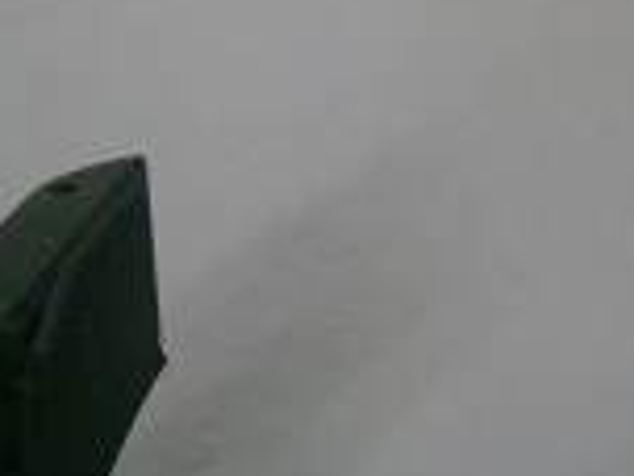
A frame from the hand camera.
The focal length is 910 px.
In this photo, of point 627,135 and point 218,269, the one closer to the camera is point 218,269.
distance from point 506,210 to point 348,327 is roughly 4 centimetres
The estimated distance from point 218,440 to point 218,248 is 3 centimetres.
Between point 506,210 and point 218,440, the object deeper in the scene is point 506,210.
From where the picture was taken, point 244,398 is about 15 centimetres away.
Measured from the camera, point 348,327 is 16 centimetres away.
